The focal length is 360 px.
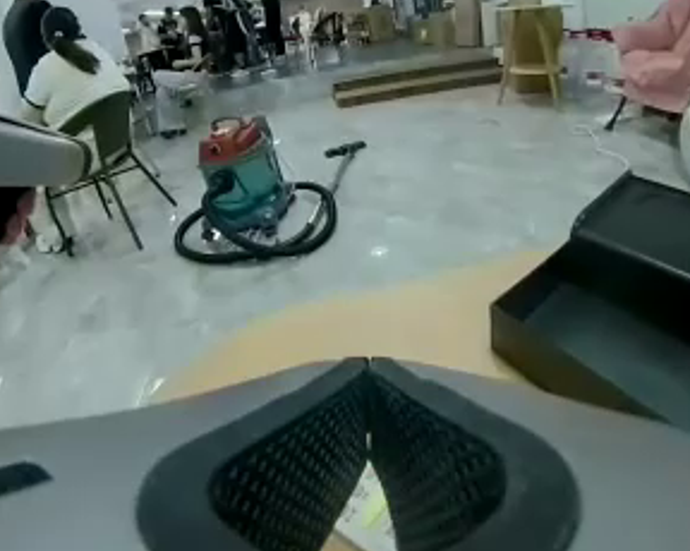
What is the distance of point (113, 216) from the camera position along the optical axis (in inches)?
76.07

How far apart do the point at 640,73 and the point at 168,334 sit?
227.5 centimetres

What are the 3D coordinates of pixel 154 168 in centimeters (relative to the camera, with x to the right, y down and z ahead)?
(-147.5, -75.4, 253.4)

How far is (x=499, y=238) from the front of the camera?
1155 mm

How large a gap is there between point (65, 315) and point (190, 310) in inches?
22.63

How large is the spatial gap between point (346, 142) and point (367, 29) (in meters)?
5.556

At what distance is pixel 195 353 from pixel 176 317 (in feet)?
0.656

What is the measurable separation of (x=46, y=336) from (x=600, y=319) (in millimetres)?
1595

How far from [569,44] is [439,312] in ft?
9.211

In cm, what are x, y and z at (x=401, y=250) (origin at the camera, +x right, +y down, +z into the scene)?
(19.0, -8.1, 122.1)

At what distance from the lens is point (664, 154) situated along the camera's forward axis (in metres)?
1.313

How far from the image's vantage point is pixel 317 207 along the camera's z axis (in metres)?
1.505

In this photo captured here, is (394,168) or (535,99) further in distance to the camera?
(535,99)

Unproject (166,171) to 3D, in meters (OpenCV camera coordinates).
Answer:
(-1.307, -0.702, 2.419)

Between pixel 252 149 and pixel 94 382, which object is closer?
pixel 94 382

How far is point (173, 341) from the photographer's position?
1080mm

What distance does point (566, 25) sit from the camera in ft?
7.228

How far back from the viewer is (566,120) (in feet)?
6.059

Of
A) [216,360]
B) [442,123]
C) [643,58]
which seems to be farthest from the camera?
[442,123]

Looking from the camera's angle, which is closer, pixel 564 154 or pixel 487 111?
pixel 564 154

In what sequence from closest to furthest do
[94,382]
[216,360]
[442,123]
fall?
1. [216,360]
2. [94,382]
3. [442,123]

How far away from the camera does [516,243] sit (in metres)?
1.119

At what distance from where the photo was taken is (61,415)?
898 mm
